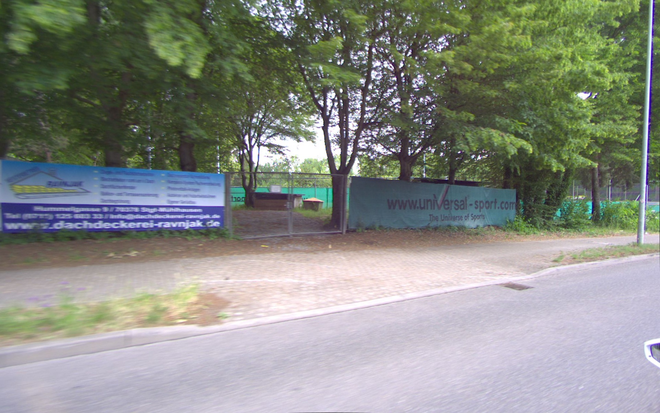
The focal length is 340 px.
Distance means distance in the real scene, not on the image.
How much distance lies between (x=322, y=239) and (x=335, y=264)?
3.25 m

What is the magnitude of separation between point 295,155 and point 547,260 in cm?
1754

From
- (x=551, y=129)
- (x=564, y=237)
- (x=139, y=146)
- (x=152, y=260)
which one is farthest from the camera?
(x=564, y=237)

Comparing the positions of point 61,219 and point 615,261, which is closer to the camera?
point 61,219

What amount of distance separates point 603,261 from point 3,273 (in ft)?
45.8

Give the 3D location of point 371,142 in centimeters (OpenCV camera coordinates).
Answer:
(193, -314, 1670)

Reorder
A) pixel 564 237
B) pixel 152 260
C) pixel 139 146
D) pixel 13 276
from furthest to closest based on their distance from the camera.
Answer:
1. pixel 564 237
2. pixel 139 146
3. pixel 152 260
4. pixel 13 276

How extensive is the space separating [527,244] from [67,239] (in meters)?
13.8

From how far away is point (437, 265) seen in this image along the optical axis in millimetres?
8141

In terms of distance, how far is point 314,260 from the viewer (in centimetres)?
805

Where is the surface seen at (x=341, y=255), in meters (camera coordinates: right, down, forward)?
(0.22, 1.13, 8.66)

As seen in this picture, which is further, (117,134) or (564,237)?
(564,237)

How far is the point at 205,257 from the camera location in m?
7.69

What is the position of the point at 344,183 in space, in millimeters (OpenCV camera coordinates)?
(431, -859, 12136)

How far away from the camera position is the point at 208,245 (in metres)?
8.95

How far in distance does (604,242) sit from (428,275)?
10.3 metres

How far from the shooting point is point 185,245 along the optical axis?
8.70 meters

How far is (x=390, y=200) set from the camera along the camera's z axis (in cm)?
1330

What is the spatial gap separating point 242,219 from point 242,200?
12786 millimetres

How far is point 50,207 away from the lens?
8.19m

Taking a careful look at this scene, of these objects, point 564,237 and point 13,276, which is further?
point 564,237

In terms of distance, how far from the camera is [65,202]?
8.31 metres

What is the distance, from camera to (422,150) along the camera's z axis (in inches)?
664
